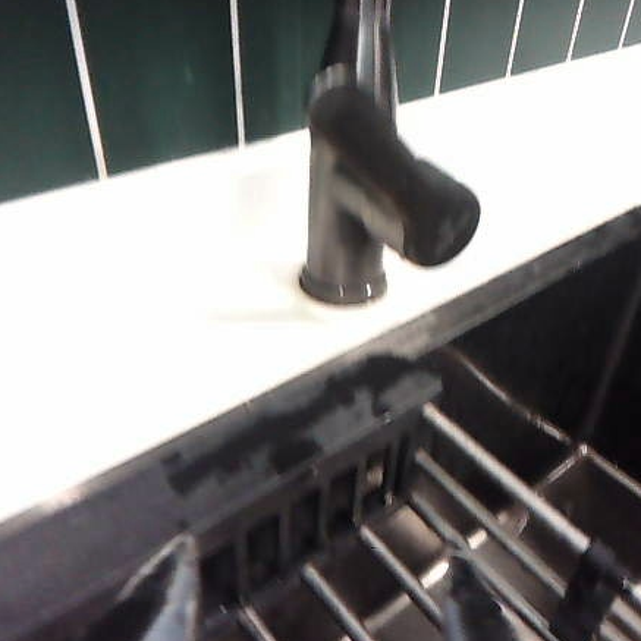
How far are the fingers' ends from the faucet near (376,197) (inches)? Use a full sentence.
Answer: From the end effector fingertips to the faucet near (376,197) it is 7.5 inches.
